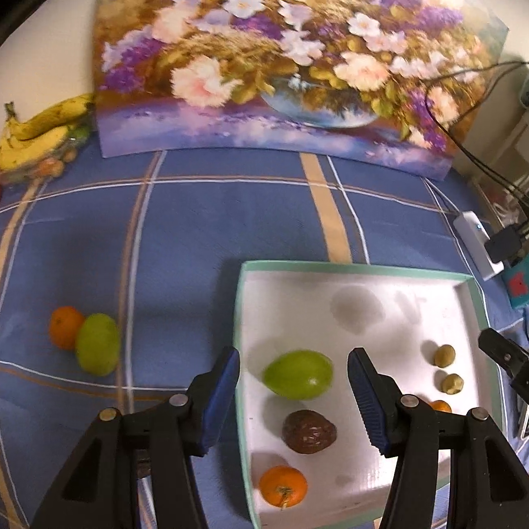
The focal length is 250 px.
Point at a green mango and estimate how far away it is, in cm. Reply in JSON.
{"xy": [299, 374], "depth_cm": 16.5}
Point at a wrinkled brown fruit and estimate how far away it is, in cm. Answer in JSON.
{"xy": [309, 431], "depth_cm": 15.3}
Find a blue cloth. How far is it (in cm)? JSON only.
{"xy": [164, 259], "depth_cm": 21.0}
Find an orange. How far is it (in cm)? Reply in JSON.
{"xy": [282, 486], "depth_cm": 13.2}
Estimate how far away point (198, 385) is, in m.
0.08
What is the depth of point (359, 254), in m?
0.26
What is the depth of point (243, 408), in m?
0.17
